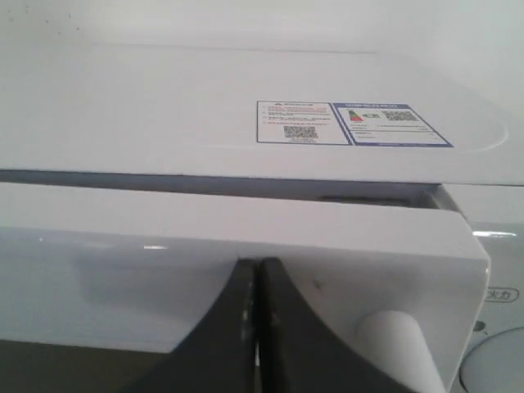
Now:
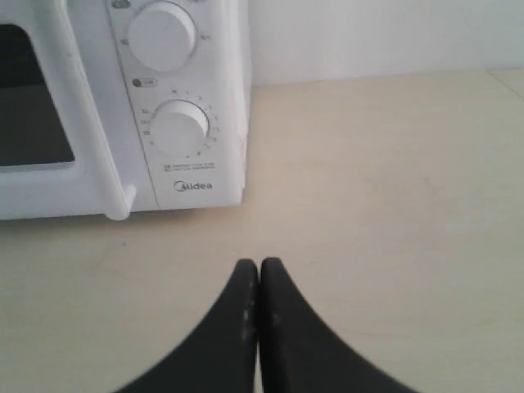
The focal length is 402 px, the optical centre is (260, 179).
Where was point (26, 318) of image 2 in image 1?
out of view
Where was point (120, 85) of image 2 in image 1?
out of view
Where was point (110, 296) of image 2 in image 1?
out of view
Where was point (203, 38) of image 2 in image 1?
out of view
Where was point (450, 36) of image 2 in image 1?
out of view
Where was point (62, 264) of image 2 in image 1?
out of view
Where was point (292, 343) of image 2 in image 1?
on the gripper
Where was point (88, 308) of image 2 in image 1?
out of view
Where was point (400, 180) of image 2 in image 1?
out of view
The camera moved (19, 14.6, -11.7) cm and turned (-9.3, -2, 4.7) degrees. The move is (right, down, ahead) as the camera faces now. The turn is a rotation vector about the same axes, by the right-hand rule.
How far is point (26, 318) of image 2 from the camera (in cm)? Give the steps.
Match in image 1: out of view, so can't triangulate
Depth by eye ≈ 32.1 cm
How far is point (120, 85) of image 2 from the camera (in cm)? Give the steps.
Match in image 1: out of view, so can't triangulate
Depth by eye ≈ 31.7 cm
